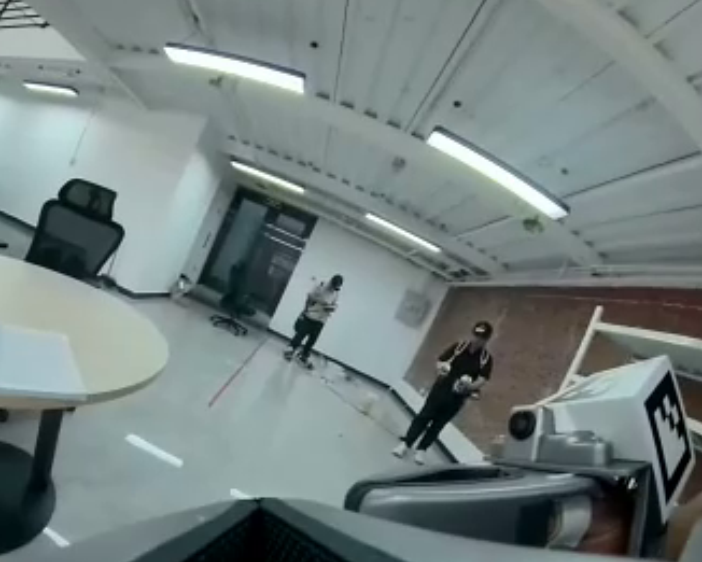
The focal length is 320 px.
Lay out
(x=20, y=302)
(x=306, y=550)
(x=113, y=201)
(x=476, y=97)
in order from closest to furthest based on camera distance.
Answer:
(x=306, y=550), (x=20, y=302), (x=113, y=201), (x=476, y=97)

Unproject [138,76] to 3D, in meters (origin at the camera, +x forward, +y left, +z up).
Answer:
(3.286, 2.400, 2.731)

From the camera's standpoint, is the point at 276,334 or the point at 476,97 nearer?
the point at 476,97

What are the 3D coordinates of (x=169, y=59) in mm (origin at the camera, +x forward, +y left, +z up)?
(2899, 1732, 2501)

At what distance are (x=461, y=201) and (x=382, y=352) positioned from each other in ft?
8.76

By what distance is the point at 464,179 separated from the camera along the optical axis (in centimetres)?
331.9

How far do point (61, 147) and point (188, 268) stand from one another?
2837mm

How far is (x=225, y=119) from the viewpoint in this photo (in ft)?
13.59

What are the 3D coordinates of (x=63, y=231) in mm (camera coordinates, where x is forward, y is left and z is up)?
(1288, 1460, 340)

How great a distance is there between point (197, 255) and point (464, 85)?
4303 mm

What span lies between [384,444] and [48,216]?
354.3 centimetres

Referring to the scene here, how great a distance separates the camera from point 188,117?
4062 millimetres

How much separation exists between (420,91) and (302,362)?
3.97 metres

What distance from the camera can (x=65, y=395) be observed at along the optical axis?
1.162 feet

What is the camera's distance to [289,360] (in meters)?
4.91

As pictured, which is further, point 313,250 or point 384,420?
point 313,250

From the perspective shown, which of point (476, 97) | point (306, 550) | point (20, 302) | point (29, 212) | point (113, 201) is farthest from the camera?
point (29, 212)

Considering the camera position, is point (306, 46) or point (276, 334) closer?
point (306, 46)

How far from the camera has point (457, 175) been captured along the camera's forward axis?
3308 mm

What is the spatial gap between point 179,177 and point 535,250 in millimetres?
4739

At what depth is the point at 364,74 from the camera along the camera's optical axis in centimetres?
255.7

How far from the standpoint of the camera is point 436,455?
3.83 m

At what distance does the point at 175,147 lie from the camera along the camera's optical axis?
4.00 m
